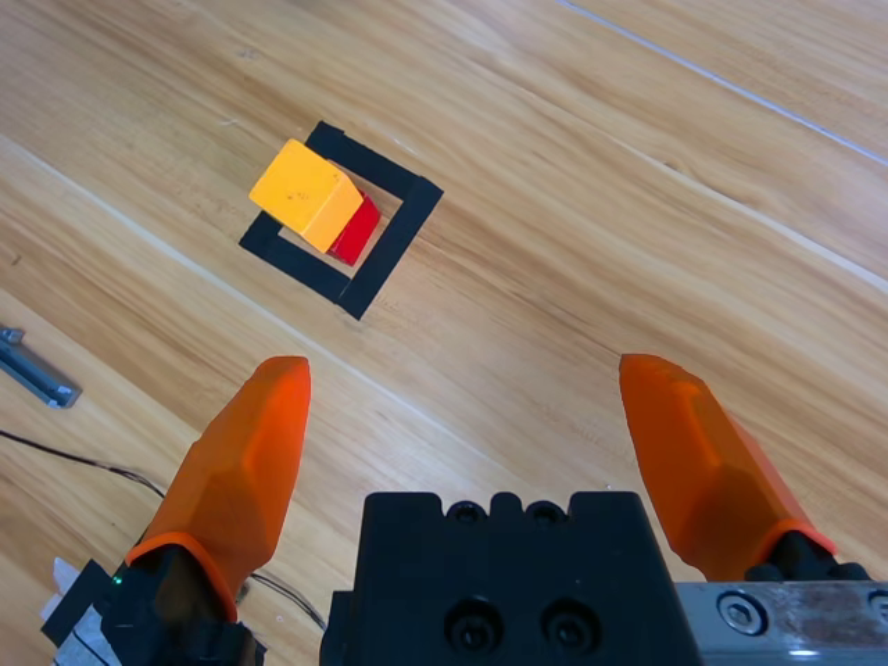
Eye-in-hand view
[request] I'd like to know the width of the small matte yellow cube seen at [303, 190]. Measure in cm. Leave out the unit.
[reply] 5.0
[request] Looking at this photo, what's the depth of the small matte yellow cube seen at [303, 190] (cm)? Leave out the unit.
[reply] 28.4
